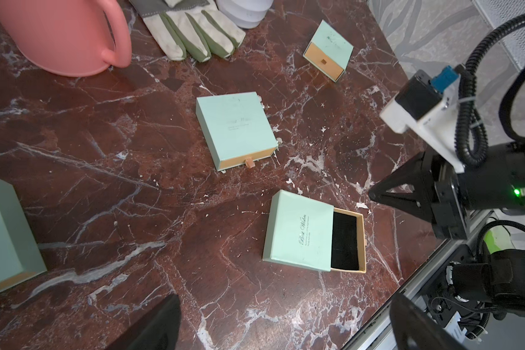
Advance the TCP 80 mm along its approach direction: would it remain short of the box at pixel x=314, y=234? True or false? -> True
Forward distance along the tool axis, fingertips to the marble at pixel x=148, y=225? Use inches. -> 5.6 in
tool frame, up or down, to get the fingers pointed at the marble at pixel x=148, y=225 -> Down
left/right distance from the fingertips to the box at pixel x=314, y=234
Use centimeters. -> Right: 4.3 cm
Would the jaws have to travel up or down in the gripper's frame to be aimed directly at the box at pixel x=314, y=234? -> Down
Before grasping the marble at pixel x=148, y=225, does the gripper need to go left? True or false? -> True
